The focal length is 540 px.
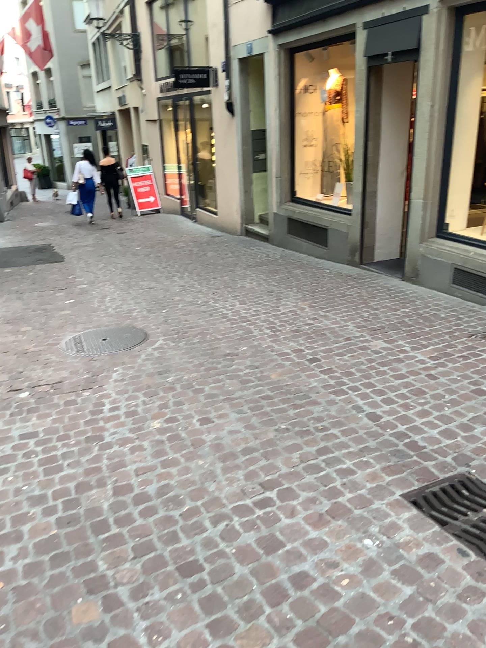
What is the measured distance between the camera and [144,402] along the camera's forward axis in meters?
3.33

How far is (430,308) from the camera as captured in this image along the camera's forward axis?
467 cm

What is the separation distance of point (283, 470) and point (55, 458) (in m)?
1.16

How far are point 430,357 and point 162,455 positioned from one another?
6.61 ft

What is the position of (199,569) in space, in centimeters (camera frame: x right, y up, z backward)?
(-16, -93, -199)

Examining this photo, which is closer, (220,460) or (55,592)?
(55,592)

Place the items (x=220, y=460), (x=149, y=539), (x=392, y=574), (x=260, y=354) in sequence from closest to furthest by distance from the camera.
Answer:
(x=392, y=574) → (x=149, y=539) → (x=220, y=460) → (x=260, y=354)

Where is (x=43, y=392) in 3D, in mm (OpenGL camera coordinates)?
(-1298, -493, -3518)

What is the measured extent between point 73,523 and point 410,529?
1.38m

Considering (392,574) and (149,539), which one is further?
(149,539)

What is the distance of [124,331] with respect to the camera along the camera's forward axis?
464cm

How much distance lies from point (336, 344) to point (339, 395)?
0.84 m

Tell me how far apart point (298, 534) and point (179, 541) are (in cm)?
47

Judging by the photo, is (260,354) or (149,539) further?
(260,354)

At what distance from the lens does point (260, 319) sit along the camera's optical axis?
4.77m

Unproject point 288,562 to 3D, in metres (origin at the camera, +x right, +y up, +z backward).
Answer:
(0.17, -0.91, -2.01)

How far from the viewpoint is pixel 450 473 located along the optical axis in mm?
2500

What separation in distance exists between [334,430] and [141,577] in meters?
1.31

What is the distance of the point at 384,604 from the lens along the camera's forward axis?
1798 mm

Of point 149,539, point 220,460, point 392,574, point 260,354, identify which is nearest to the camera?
point 392,574

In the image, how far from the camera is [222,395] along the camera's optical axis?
3.39m

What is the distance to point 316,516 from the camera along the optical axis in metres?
2.24

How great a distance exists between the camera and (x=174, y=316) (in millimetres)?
4969
